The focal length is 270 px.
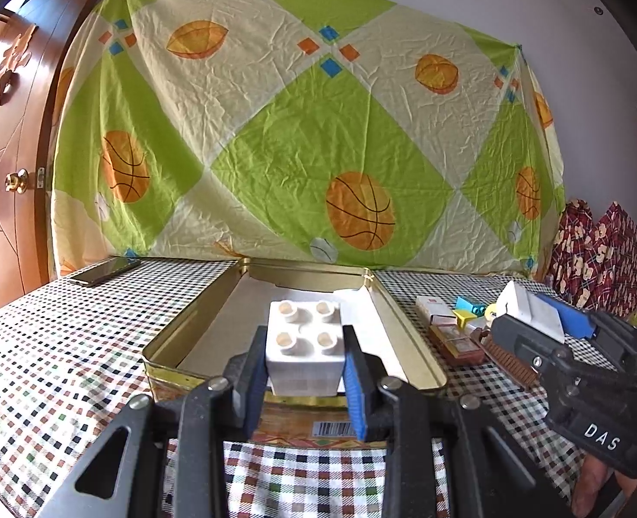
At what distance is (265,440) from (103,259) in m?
0.601

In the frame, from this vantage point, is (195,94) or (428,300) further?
(195,94)

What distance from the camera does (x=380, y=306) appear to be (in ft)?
1.044

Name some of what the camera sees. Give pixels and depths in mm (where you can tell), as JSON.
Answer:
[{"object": "white four-stud block", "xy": [304, 347], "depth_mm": 98}, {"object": "checked tabletop", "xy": [53, 360]}, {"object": "open gold tin", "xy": [191, 316], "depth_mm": 215}, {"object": "brown comb", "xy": [511, 362]}, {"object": "dark phone", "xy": [105, 270], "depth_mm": 376}, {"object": "red-and-white small box", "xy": [431, 306], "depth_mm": 339}]

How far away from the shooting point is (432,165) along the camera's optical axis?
0.534 m

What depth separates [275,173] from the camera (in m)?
0.490

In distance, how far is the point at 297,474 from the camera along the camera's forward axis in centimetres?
11.4

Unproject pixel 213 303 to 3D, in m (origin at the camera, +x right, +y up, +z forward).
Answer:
(-0.116, -0.049, 0.273)

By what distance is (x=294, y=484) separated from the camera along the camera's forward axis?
10.7 centimetres

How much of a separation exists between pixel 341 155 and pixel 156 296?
1.374 feet

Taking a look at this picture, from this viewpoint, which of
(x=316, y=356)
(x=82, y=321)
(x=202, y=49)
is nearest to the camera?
(x=316, y=356)

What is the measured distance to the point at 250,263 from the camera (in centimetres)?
40.1

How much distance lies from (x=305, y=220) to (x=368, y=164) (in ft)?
0.574

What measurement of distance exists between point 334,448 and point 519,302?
14.4 centimetres

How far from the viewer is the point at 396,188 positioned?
0.532 metres

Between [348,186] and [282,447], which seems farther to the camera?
[348,186]

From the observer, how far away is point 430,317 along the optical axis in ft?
1.011

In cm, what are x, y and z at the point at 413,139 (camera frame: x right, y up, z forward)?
(21.2, 26.3, 51.4)
